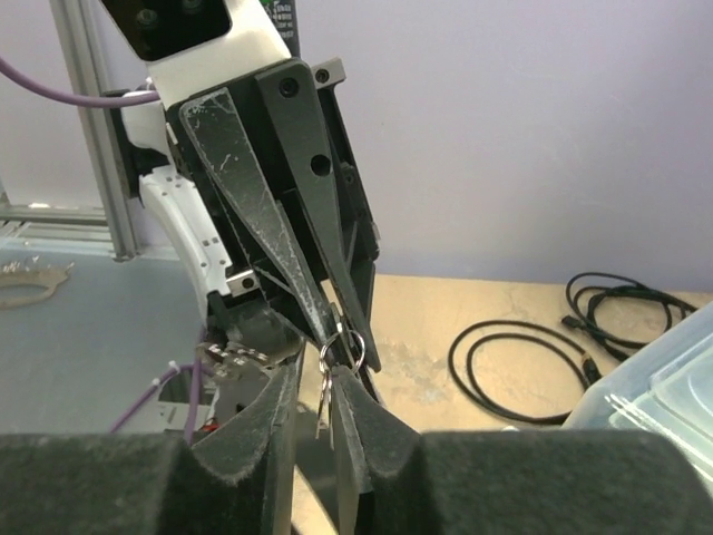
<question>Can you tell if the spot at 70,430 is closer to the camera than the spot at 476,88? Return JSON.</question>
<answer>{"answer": true}</answer>
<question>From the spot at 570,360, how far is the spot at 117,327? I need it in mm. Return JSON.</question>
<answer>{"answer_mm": 573}</answer>
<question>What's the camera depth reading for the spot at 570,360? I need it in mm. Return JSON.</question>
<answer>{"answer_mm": 609}</answer>
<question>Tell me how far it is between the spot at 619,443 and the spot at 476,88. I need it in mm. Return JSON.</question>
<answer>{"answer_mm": 653}</answer>
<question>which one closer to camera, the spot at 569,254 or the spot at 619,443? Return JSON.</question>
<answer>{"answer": "spot at 619,443"}</answer>
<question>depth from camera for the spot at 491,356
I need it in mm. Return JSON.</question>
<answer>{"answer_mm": 612}</answer>
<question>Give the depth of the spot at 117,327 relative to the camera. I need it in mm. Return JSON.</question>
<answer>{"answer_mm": 604}</answer>
